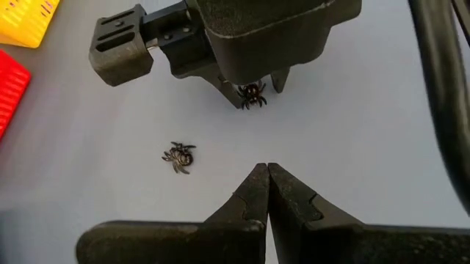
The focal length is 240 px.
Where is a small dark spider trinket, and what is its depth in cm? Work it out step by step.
Location: (178, 155)
Edges: (175, 170), (180, 143)
Span in pixels = sqrt((180 - 175)^2 + (170 - 143)^2) = 27 px
Actual span: about 2.5 cm
Depth = focal length * actual span / span in pixels = 240 * 2.5 / 27 = 22.2 cm
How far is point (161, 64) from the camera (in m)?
0.237
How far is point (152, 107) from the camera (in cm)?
22.7
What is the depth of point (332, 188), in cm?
19.1
